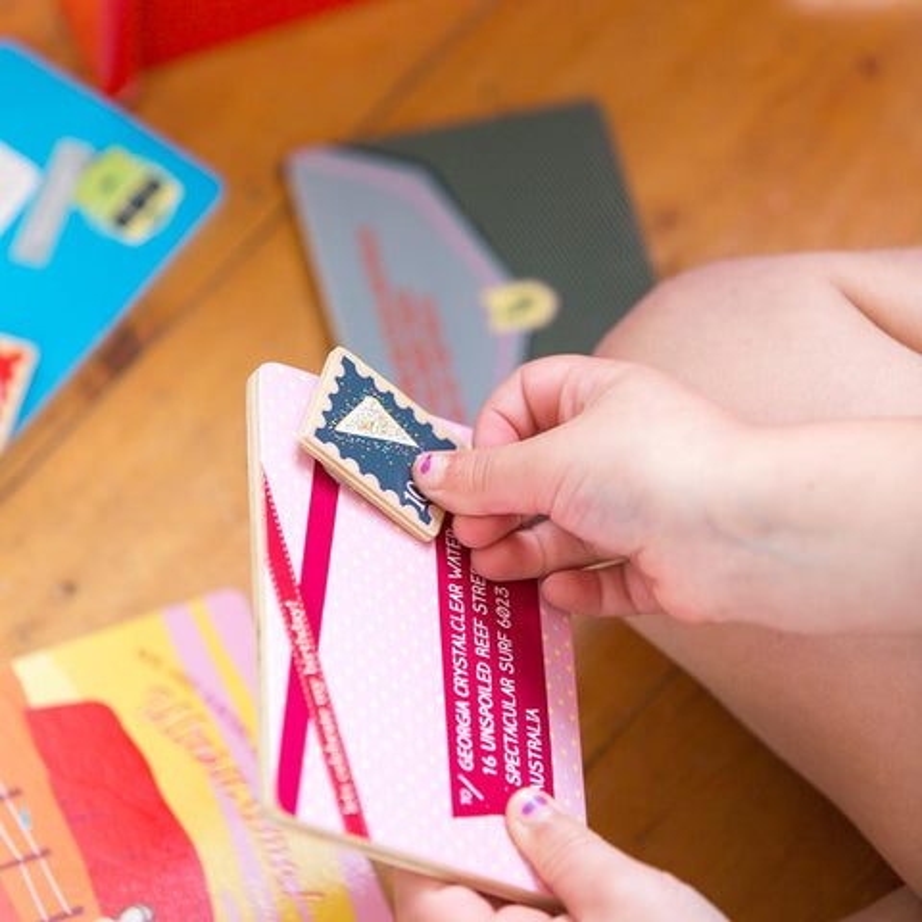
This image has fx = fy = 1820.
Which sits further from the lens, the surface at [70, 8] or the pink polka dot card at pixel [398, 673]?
The surface at [70, 8].
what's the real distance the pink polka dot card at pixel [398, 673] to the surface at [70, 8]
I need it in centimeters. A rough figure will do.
34 centimeters.
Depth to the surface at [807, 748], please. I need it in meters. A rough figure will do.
0.59 meters.
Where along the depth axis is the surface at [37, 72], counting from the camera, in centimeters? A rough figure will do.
71 centimeters.
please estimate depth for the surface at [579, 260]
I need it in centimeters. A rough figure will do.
74 centimeters.
